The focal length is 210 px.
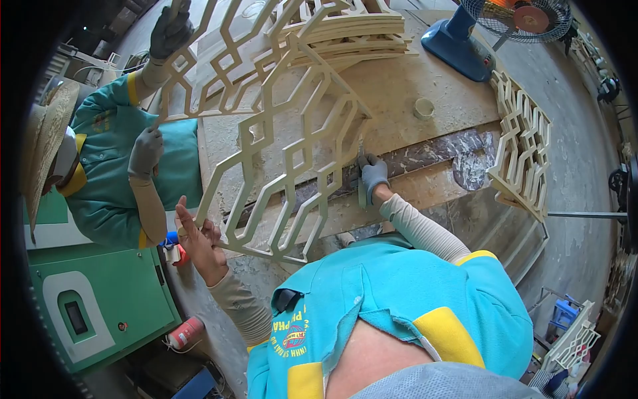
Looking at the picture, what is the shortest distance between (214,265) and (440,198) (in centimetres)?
54.4

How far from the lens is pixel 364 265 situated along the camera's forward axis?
0.912 feet

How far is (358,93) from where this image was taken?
1.760 feet

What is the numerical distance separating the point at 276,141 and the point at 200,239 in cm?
38.9

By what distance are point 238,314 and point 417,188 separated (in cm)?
51.5

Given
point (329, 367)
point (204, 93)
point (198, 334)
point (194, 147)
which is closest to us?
point (329, 367)

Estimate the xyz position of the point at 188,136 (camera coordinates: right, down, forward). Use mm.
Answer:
(-510, -236, 569)

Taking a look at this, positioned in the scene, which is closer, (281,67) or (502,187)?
(281,67)

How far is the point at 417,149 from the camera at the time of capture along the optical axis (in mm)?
526

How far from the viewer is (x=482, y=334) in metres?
0.135

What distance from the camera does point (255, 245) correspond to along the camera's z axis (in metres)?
0.566

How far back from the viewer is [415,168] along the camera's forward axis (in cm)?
51.5

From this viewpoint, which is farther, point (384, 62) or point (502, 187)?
point (384, 62)

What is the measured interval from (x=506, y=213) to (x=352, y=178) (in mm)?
1489

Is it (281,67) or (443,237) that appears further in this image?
(443,237)

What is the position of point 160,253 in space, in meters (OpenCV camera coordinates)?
(-1.611, 0.480, 1.380)

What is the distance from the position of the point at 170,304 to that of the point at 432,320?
2.075 m

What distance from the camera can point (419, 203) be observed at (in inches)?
19.98

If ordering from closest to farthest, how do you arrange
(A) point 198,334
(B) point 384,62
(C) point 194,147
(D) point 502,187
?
(D) point 502,187 < (B) point 384,62 < (C) point 194,147 < (A) point 198,334

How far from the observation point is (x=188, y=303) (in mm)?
1508

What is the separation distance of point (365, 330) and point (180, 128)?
0.774m

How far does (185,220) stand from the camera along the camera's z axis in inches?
10.41

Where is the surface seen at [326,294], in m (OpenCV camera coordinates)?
(-0.007, 0.119, 0.244)
